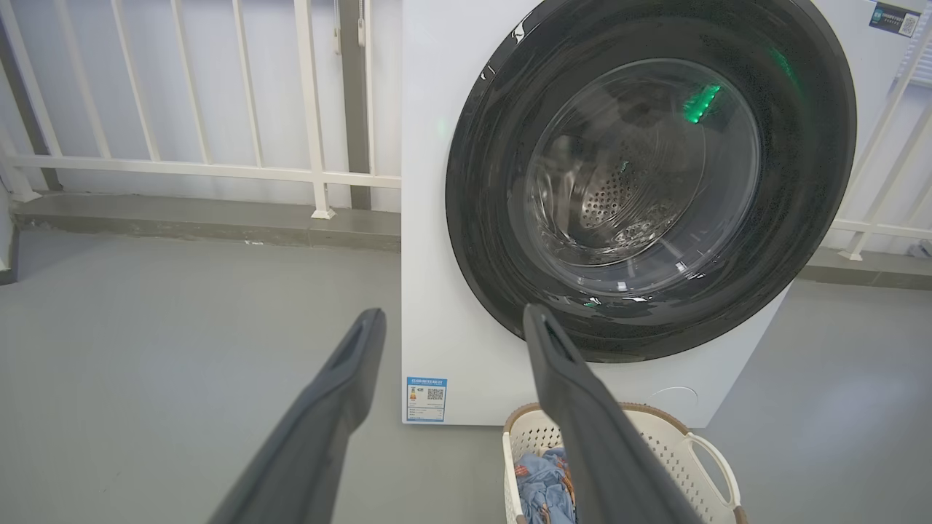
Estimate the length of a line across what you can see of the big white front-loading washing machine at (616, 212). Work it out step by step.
True size ~ 49.8 cm
Opposite edges: (403, 212), (834, 213)
Size in pixels = sqrt((834 - 403)**2 + (213 - 212)**2) = 431 px
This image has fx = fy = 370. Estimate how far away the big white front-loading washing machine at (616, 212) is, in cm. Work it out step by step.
Distance = focal length * true size / size in pixels = 370 * 49.8 / 431 = 42.8 cm
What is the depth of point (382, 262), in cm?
106.3
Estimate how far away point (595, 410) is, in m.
0.07
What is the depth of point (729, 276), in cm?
45.8
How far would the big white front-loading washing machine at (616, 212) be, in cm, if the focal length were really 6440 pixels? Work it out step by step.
Distance = focal length * true size / size in pixels = 6440 * 49.8 / 431 = 744.1 cm
